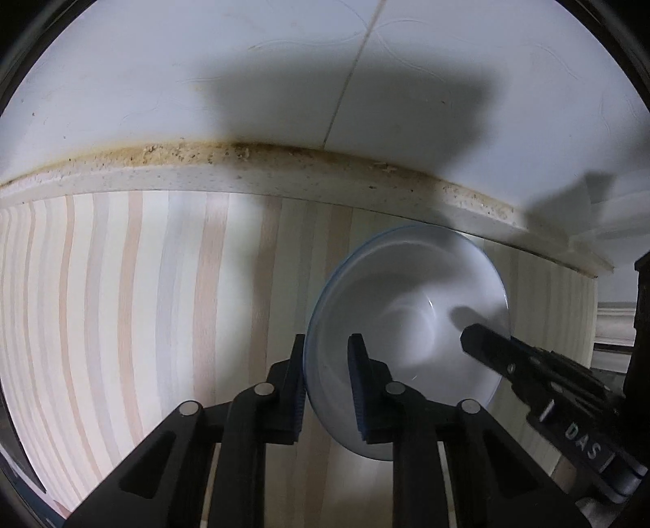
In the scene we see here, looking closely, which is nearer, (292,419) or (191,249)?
(292,419)

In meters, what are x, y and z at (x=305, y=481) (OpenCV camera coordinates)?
(-0.016, 0.165, 0.147)

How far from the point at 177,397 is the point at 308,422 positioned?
0.094 meters

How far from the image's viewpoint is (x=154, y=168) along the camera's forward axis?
0.130 m

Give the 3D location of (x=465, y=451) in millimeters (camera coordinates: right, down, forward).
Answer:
(37, 47, 46)

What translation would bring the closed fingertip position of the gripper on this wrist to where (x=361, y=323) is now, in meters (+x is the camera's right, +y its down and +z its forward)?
(0.021, -0.006, 0.011)

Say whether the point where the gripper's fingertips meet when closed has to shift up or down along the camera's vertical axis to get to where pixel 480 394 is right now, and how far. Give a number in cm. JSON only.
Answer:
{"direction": "down", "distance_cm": 3.4}

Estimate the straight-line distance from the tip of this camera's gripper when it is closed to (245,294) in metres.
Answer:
0.058

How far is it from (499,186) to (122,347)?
0.308 metres

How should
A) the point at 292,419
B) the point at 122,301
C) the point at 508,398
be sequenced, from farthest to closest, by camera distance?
the point at 508,398, the point at 122,301, the point at 292,419

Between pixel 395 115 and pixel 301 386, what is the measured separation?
134mm

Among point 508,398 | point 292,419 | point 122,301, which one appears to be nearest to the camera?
point 292,419

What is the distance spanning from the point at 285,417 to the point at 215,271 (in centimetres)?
10.9

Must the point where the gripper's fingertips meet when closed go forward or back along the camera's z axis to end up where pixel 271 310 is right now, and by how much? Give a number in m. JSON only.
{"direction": "forward", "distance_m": 0.021}

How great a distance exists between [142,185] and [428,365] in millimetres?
232

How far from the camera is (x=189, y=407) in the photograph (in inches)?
2.39

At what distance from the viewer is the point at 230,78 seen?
8.3cm

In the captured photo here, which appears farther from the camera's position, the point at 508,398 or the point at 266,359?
the point at 508,398

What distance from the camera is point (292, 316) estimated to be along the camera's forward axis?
154 mm

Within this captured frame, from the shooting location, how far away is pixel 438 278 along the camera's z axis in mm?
135

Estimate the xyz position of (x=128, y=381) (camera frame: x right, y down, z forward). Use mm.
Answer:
(-145, 79, 127)

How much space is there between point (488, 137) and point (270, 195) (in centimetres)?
14.2

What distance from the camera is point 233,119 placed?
11.4 cm

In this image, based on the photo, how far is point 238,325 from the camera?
5.79 inches

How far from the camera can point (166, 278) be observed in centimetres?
13.9

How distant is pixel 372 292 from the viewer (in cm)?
14.0
